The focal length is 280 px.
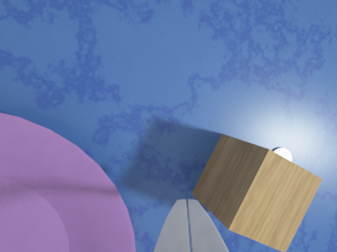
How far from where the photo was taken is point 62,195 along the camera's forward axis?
17.5cm

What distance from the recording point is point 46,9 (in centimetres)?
16.7

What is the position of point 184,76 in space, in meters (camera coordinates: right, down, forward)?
(0.012, -0.036, 0.197)

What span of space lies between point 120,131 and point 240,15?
0.121m

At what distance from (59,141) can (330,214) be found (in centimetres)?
24.5

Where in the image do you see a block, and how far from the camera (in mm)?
(256,192), 159 mm

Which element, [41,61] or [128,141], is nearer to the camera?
[41,61]

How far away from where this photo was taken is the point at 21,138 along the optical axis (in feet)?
0.506

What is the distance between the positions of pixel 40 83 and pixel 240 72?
0.140 meters

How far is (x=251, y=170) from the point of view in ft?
0.534

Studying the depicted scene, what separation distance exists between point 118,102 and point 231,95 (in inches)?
3.37

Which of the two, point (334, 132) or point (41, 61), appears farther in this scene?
point (334, 132)

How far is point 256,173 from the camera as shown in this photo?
0.158 meters

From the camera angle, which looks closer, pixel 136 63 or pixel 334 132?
pixel 136 63

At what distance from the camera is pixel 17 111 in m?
0.169

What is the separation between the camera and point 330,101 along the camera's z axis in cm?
23.8

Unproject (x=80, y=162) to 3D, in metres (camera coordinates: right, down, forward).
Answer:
(-0.052, 0.022, 0.162)

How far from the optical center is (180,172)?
0.206 meters
